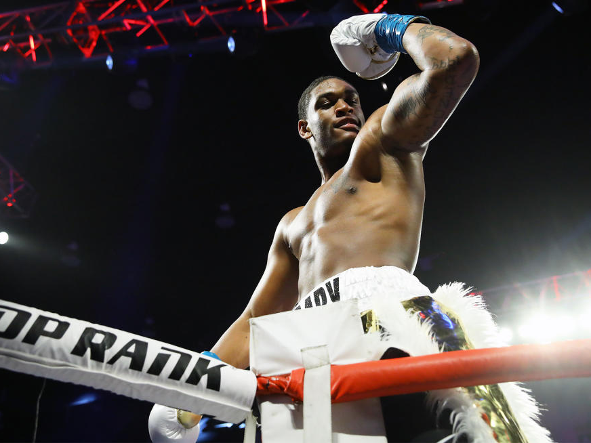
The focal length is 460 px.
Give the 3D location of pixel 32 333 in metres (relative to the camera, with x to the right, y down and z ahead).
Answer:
(-0.44, 0.19, 0.77)

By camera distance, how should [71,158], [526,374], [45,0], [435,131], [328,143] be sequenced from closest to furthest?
1. [526,374]
2. [435,131]
3. [328,143]
4. [45,0]
5. [71,158]

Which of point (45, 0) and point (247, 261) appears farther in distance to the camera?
point (247, 261)

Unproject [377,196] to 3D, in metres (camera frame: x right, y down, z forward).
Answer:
(0.27, -0.08, 1.54)

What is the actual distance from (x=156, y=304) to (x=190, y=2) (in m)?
4.17

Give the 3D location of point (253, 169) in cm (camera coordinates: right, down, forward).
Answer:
(-55, -68, 602)

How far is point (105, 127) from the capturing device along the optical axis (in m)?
5.55

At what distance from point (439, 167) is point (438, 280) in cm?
176

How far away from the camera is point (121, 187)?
6.09 m

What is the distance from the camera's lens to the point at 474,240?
21.7 ft

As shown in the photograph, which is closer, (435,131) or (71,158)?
(435,131)

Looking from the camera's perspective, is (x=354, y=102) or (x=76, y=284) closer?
(x=354, y=102)

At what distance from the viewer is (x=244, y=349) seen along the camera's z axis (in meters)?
1.58

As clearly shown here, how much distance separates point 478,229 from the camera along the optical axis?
21.5 feet

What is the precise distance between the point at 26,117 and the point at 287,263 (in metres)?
4.82

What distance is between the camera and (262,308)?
70.1 inches

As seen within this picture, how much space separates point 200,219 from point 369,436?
5731mm

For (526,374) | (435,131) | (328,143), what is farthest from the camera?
(328,143)

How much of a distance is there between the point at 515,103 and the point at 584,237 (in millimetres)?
2290

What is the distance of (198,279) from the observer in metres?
6.78

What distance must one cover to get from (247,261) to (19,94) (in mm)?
3456

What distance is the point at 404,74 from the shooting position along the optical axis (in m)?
5.12

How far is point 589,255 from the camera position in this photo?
6333 millimetres
